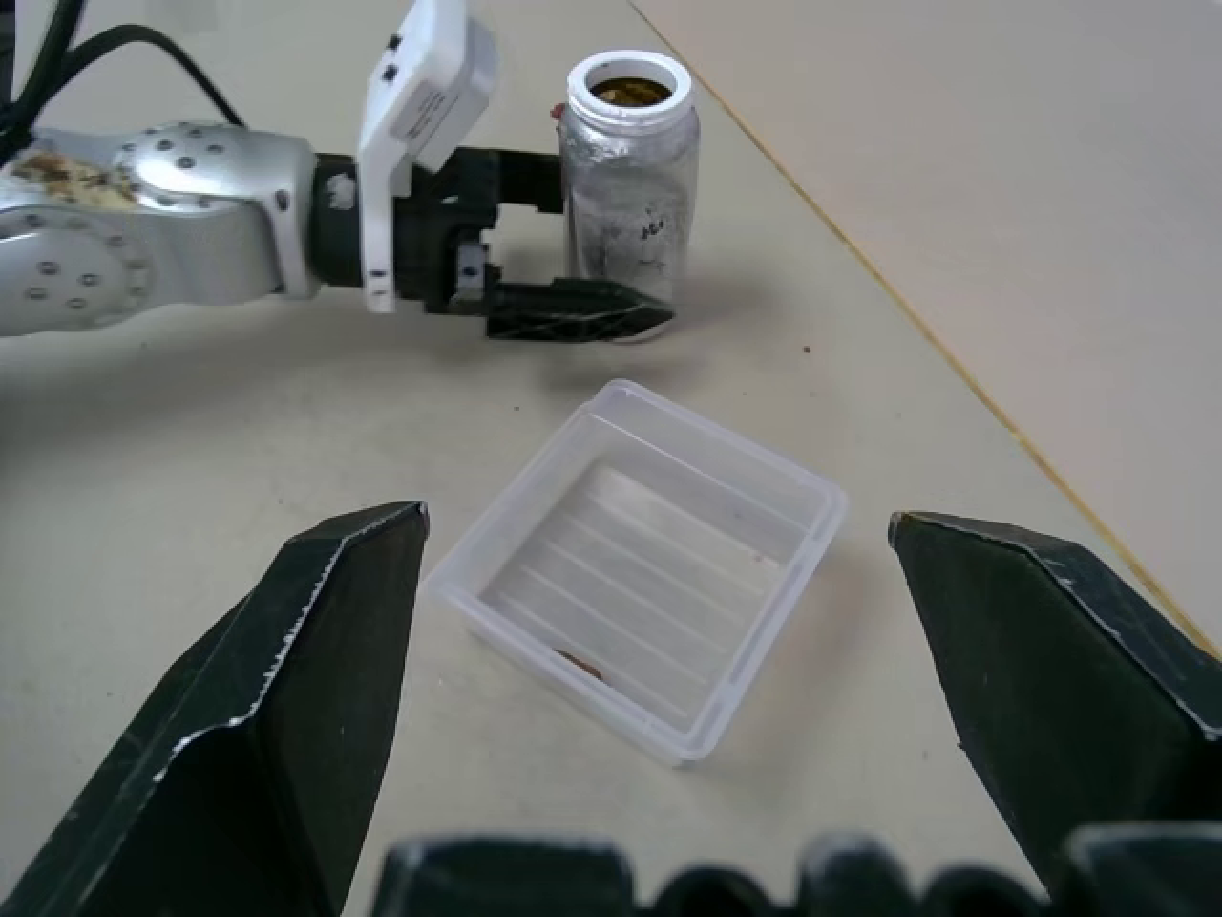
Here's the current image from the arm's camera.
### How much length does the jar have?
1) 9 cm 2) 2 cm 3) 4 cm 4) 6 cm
1) 9 cm

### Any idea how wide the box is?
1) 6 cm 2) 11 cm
2) 11 cm

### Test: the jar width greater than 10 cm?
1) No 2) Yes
1) No

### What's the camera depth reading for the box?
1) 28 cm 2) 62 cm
1) 28 cm

